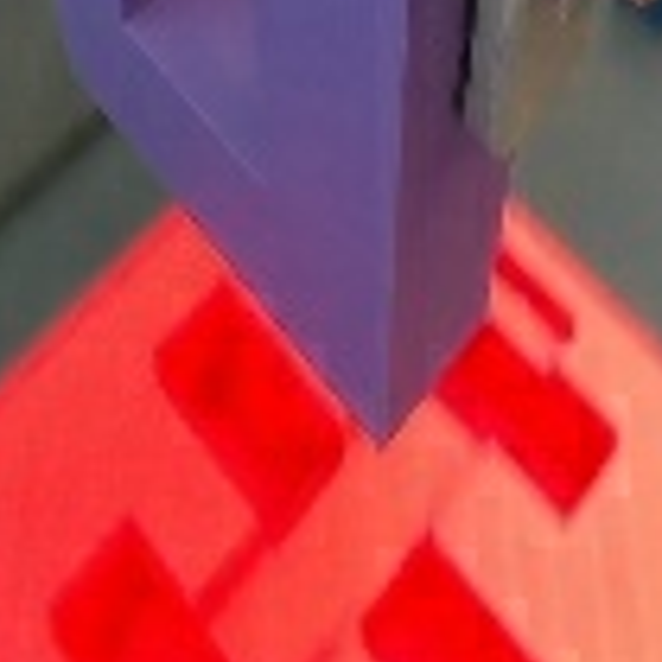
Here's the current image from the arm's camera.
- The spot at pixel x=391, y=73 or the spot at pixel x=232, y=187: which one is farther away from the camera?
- the spot at pixel x=232, y=187
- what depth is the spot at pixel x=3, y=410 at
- around 355 mm
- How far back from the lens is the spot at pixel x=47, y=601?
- around 329 mm
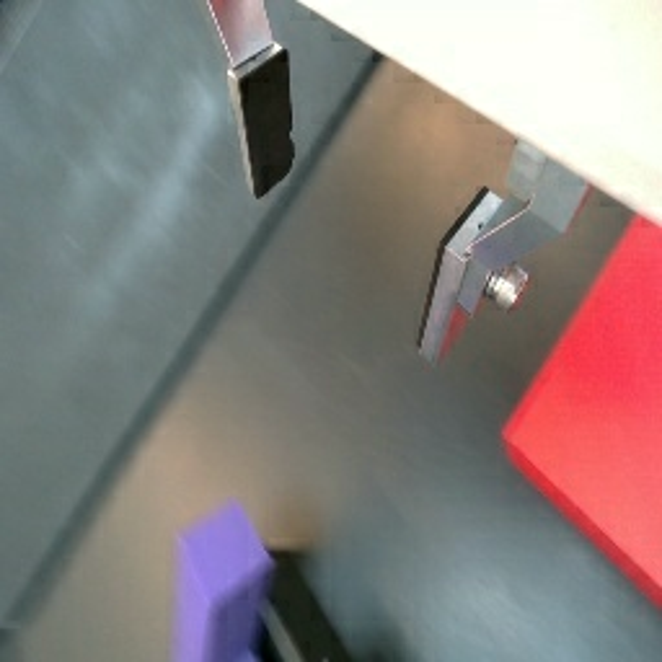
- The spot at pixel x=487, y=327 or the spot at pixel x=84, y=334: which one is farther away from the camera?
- the spot at pixel x=84, y=334
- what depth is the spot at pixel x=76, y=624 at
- around 311 mm
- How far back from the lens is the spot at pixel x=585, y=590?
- around 187 mm
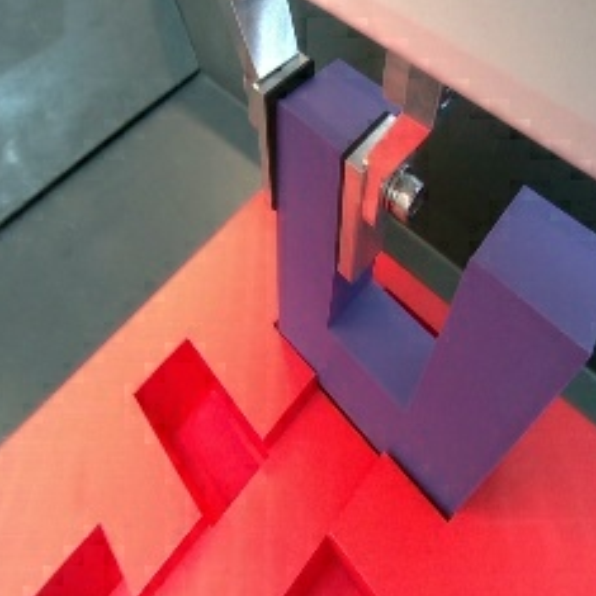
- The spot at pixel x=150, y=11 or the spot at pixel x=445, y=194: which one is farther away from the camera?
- the spot at pixel x=150, y=11
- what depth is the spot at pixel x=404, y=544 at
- around 149 mm
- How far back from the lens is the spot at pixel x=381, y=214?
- around 121 mm
